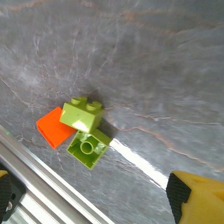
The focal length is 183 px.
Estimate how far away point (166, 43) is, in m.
0.157
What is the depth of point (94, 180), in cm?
20.4
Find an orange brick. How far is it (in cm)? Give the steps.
Pixel: (53, 128)
Edge pixels: (46, 114), (65, 139)
Span in pixels = √((65 − 46)² + (139 − 114)²) = 31 px
Actual span ≈ 3.2 cm
Distance = focal length × actual span ÷ span in pixels = 183 × 3.2 ÷ 31 = 18.9 cm
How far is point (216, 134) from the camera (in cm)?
15.5
